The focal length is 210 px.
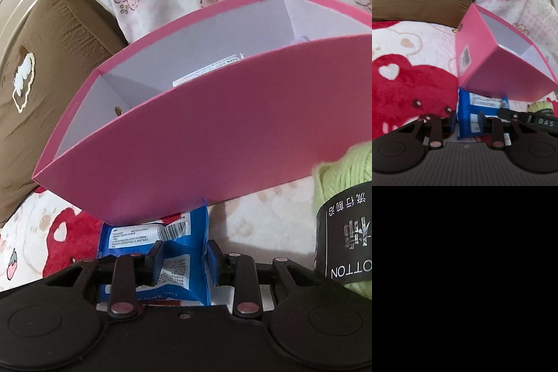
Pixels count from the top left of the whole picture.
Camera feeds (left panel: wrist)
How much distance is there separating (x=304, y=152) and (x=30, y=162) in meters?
0.450

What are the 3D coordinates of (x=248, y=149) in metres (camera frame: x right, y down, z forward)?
(0.035, -0.020, 0.114)

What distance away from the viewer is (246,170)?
0.130 m

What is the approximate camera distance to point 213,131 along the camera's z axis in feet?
0.340

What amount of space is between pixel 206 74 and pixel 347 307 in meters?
0.099

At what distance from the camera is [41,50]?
244 millimetres

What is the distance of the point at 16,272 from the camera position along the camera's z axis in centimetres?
26.5

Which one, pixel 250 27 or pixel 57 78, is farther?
pixel 57 78

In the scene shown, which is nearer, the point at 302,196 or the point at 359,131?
the point at 359,131

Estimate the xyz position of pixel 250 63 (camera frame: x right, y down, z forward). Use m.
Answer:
(0.025, -0.049, 0.072)

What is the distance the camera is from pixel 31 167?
0.349 meters

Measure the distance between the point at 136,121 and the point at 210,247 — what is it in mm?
77

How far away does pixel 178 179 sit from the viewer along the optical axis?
0.446 feet

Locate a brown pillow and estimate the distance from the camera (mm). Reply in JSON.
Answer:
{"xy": [43, 94], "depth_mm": 284}

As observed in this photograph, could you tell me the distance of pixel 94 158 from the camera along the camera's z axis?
0.376 ft

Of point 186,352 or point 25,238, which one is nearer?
point 186,352

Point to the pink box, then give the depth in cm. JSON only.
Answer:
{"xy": [229, 137], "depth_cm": 10.7}

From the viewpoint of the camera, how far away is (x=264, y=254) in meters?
0.123

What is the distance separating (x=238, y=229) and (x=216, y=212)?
0.075 feet
